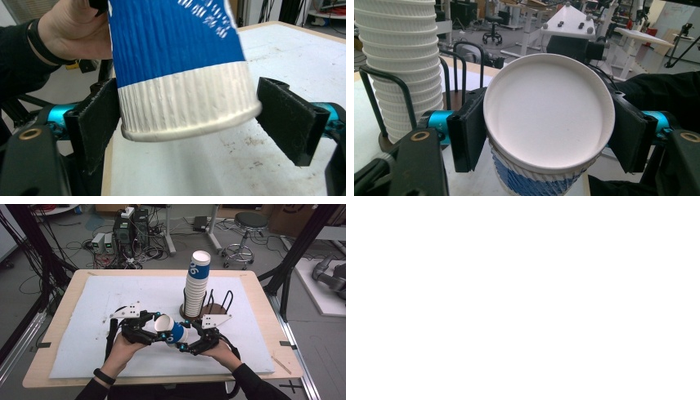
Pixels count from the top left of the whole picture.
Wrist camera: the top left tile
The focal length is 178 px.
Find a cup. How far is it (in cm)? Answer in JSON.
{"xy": [184, 98], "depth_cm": 8.4}
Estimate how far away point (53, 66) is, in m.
0.267
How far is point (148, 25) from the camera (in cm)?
8.6
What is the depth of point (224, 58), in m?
0.087
